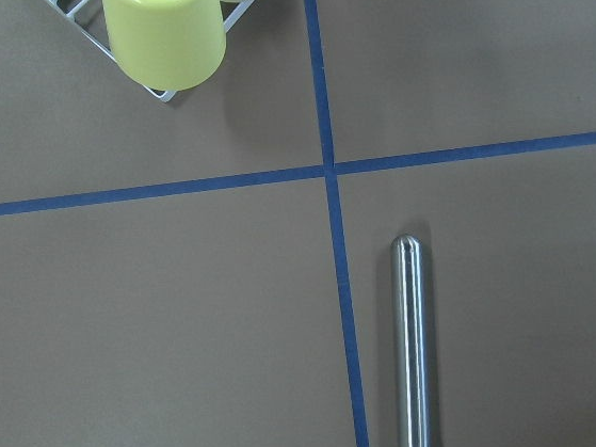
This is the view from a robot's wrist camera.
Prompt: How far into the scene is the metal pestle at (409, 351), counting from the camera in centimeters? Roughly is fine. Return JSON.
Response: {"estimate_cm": 38}

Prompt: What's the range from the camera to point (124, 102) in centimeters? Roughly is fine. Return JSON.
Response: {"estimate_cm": 41}

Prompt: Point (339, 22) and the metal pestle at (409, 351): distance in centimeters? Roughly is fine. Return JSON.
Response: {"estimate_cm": 27}

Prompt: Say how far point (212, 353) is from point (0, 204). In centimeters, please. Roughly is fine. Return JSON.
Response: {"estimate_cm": 22}

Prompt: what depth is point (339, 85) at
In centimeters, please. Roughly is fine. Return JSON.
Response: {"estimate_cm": 40}

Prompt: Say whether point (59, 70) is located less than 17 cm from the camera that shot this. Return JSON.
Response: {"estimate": false}

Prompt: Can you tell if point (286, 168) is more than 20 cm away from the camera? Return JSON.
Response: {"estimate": true}

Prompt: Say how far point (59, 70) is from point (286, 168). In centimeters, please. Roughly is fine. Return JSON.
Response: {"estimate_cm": 21}

